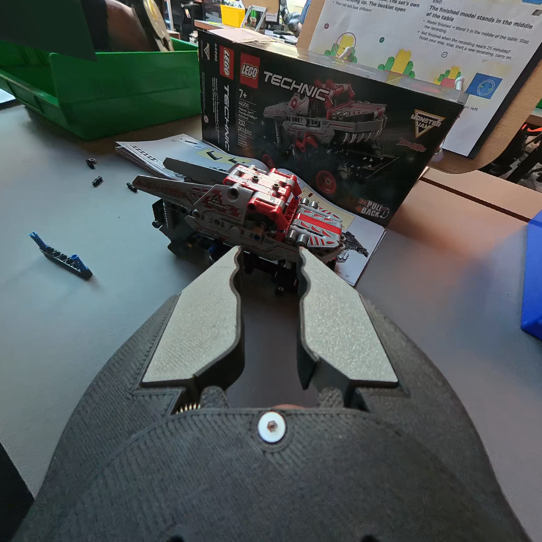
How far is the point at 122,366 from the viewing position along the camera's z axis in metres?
0.07

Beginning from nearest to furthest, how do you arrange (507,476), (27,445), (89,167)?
(27,445), (507,476), (89,167)

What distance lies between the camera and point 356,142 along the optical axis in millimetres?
269

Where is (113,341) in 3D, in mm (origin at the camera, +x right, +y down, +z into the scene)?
(-116, 52, 168)

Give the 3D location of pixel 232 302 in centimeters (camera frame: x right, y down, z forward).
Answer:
(-1.5, 1.2, 9.0)

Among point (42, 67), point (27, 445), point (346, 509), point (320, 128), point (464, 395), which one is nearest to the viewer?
point (346, 509)

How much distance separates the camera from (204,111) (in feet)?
1.23

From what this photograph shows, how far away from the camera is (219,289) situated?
9.7 centimetres

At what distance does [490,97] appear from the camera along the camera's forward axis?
0.30 m

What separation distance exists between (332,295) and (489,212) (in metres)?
0.46

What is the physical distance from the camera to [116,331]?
6.81 inches

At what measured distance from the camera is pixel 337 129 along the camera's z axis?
0.27m

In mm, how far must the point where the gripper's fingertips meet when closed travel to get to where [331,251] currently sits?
50

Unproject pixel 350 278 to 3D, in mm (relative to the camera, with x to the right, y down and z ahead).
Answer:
(84, 8, 240)

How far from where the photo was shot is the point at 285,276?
19.7cm

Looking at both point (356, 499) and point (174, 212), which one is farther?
point (174, 212)

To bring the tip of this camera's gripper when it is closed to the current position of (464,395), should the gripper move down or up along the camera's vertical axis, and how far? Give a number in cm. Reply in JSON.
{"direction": "down", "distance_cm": 11.1}

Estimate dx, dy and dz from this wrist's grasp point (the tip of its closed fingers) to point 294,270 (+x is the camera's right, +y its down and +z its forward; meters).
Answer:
(0.021, 0.013, 0.040)

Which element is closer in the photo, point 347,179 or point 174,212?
point 174,212

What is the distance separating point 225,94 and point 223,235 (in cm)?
27.2

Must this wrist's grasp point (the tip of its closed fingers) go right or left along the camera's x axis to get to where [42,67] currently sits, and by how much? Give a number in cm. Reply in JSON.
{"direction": "left", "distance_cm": 39.9}

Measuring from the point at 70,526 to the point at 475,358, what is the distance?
26.9 centimetres

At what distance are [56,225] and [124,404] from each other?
0.27m

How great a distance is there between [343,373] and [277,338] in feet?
0.41

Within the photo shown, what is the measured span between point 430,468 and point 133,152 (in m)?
0.41

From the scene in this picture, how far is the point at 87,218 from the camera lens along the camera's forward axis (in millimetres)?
246

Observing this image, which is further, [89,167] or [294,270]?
[89,167]
